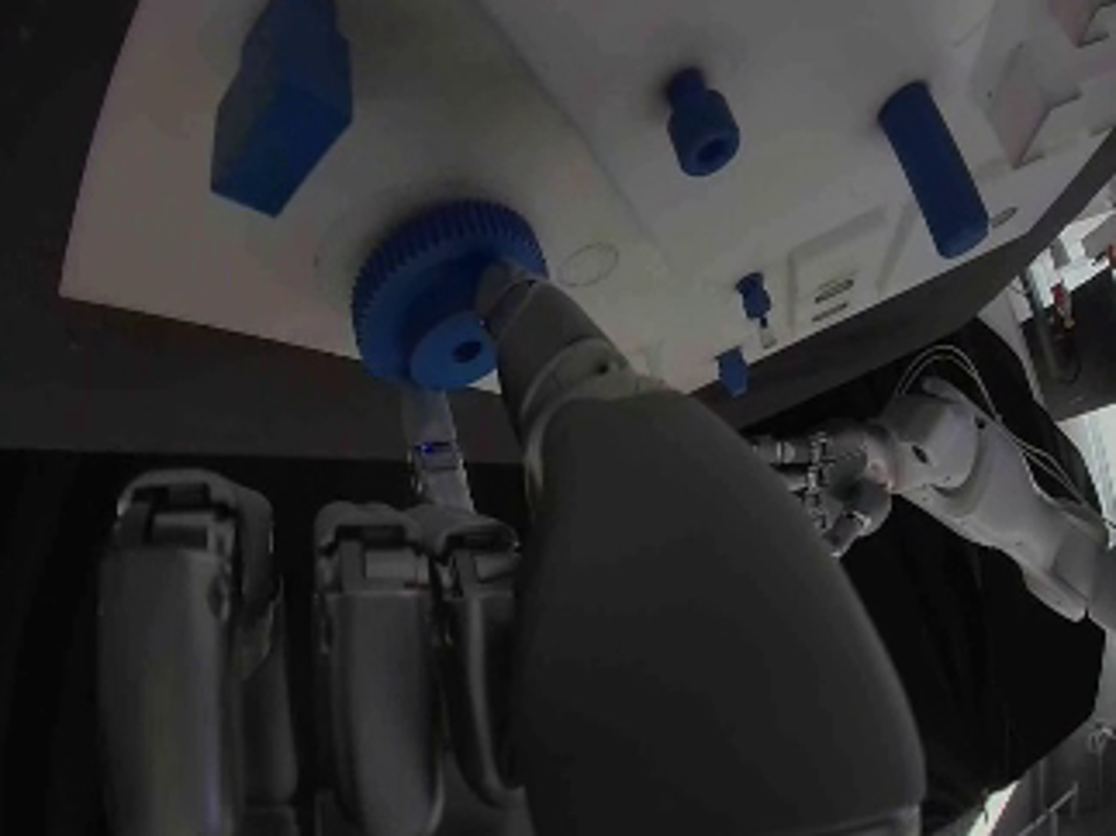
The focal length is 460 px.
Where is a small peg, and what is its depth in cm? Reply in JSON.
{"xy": [703, 126], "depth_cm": 7.6}
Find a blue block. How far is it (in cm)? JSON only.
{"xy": [285, 91], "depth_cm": 4.7}
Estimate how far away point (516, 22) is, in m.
0.06
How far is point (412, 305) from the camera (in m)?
0.13
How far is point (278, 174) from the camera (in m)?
0.06
